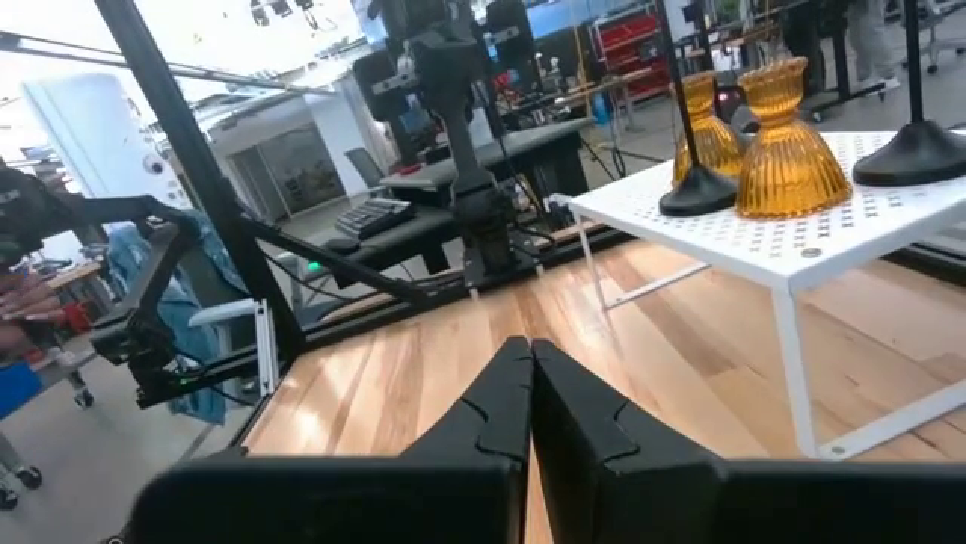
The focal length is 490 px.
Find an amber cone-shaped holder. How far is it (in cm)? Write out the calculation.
Pixel: (793, 182)
Edge pixels: (751, 71), (799, 214)
Size in the image = √((799 - 751)² + (214 - 71)²) = 151 px
Real size ≈ 9.6 cm
Distance from the camera = focal length × real size / size in the image = 490 × 9.6 / 151 = 31.2 cm
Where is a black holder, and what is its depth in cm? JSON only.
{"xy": [921, 159], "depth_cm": 29.5}
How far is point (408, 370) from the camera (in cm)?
61.5
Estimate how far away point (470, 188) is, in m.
0.736
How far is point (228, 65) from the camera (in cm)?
429.8
